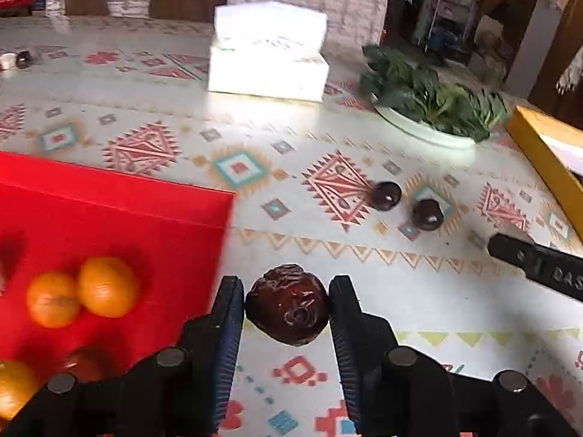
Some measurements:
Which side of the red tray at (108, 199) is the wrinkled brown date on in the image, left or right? right
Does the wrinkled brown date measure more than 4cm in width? no
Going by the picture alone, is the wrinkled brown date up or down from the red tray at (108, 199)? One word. down
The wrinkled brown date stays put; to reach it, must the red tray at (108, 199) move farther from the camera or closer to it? closer
